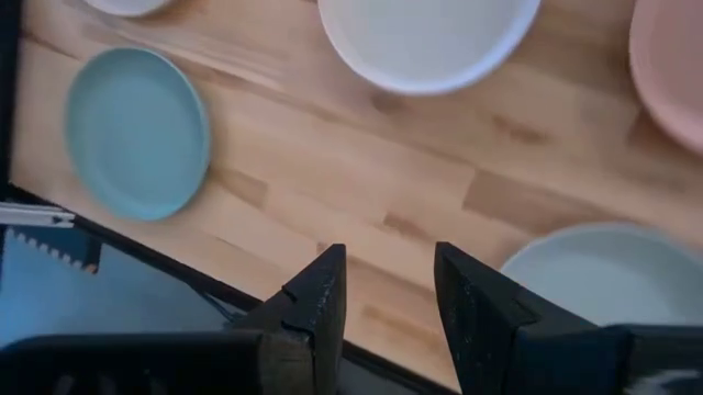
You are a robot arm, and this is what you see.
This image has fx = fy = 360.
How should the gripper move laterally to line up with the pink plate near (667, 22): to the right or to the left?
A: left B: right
B
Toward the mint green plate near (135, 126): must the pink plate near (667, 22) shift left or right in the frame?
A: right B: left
B
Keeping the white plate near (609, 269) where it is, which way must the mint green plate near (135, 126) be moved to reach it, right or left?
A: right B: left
A
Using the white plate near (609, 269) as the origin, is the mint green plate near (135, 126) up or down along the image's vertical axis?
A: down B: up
B
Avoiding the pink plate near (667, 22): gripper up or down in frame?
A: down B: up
A
